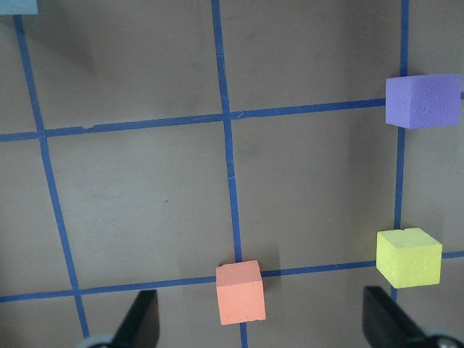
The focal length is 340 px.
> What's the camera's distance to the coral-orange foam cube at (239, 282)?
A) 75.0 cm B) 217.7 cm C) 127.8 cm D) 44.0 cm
D)
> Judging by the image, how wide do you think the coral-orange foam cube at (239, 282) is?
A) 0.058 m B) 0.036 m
A)
